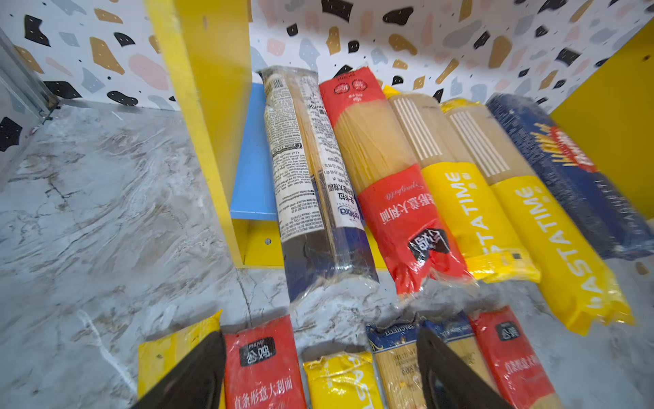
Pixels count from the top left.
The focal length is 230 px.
- Would the left-right distance between the yellow pack located at 341,379 and the red spaghetti pack located at 523,382 start shrinking if the yellow pack located at 341,379 rolled toward the left of the picture?
= no
- From the camera's view, to catch the red spaghetti pack located at 523,382 before it topples sideways into the yellow pack located at 341,379, put the support on its right or left side?
= left
